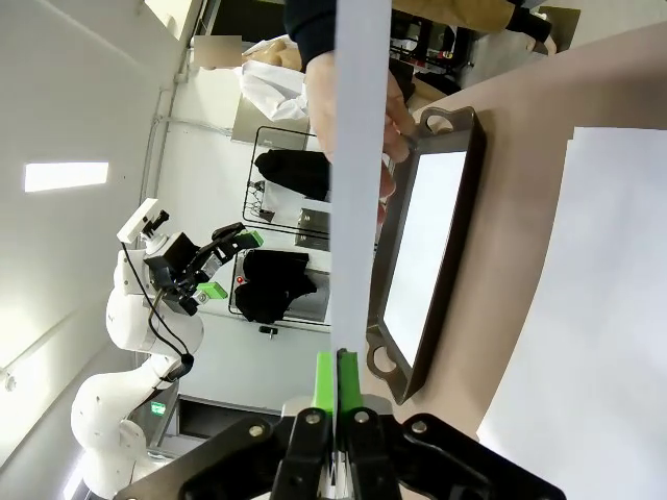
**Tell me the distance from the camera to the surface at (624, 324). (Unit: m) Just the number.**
0.185

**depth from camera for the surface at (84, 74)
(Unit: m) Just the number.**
2.259

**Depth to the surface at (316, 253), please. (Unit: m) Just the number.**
4.273

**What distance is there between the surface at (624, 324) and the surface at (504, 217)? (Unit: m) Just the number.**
0.186

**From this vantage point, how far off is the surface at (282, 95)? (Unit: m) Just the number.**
1.910

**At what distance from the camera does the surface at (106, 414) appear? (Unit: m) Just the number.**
0.610

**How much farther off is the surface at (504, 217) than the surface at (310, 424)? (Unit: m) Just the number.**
0.247

